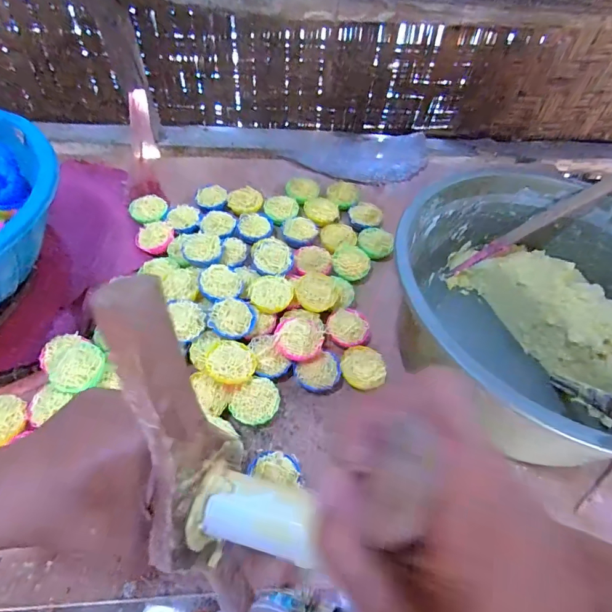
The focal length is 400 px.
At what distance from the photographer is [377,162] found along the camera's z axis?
832mm

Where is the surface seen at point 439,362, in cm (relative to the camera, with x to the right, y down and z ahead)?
(16.5, 7.0, 49.6)

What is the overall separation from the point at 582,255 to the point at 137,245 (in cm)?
68.3

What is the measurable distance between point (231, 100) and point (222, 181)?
232 mm

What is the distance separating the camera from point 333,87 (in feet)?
2.837

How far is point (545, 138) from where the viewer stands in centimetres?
95.1

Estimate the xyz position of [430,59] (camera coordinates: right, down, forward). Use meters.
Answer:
(0.250, -0.494, 0.801)

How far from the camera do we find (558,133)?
942 mm

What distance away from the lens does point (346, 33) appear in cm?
77.9

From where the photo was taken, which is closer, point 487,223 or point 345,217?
point 487,223

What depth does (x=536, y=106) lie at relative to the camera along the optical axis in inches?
35.12

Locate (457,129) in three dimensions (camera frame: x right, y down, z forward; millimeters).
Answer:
(352, -410, 929)

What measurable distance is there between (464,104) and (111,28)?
715mm

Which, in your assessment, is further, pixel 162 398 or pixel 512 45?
pixel 512 45

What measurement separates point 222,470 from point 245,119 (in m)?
0.872

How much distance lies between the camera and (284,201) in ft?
2.316

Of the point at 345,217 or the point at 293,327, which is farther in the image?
the point at 345,217

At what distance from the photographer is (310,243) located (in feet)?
2.158

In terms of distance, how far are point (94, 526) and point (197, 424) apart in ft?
0.240

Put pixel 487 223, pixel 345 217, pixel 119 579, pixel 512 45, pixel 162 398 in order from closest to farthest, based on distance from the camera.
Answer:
pixel 162 398, pixel 119 579, pixel 487 223, pixel 345 217, pixel 512 45

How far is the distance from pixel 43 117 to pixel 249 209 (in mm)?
557

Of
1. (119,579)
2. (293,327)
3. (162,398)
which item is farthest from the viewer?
(293,327)

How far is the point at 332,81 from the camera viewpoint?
0.856 metres
